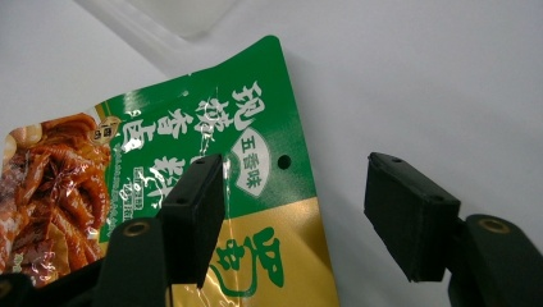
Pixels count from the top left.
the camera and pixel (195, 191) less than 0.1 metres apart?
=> Yes.
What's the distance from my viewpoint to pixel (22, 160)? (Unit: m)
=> 0.208
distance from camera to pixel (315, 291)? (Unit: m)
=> 0.127
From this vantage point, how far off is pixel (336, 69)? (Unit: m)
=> 0.185
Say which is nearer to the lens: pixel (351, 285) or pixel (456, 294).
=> pixel (456, 294)
